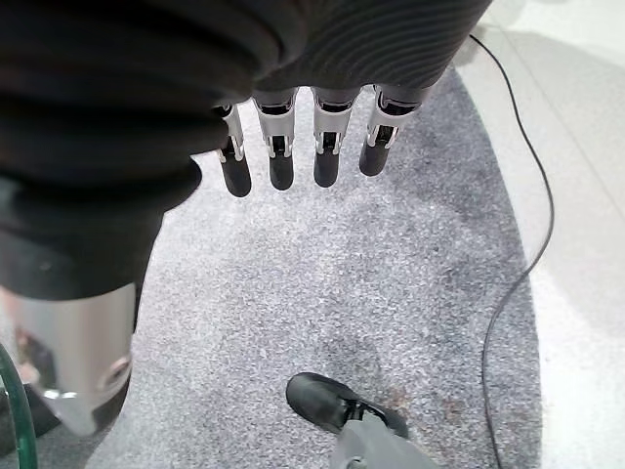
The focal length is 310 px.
[request] depth from camera for the surface at (366, 231)
Round it.
[reply] 61 centimetres
[request] Depth of the surface at (514, 131) from the viewer? Round it.
[reply] 67 centimetres
[request] Which is the far one, the surface at (481, 364) or the surface at (217, 260)?
[reply] the surface at (217, 260)
[request] If I'm looking through this camera, how far away is the surface at (490, 173)? Round it.
[reply] 63 centimetres
